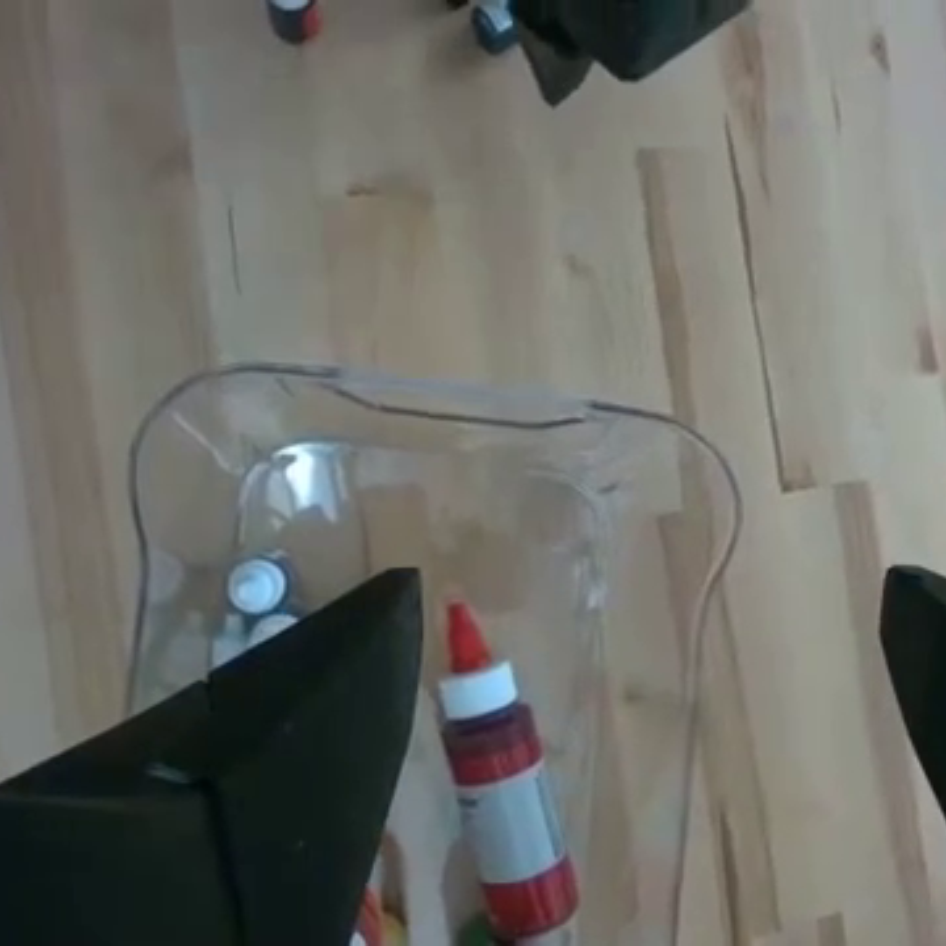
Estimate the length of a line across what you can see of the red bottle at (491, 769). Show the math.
True size ≈ 3.1 cm
Opposite edges: (456, 779), (542, 756)
Size in the image = √((542 - 456)² + (779 - 756)²) = 89 px
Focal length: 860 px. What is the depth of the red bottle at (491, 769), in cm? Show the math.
Depth = focal length × true size / size in the image = 860 × 3.1 / 89 = 30.0 cm
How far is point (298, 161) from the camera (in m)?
0.33
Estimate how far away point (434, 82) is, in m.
0.35
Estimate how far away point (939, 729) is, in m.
0.10
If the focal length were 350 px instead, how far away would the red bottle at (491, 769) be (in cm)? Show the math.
Depth = focal length × true size / size in the image = 350 × 3.1 / 89 = 12.2 cm
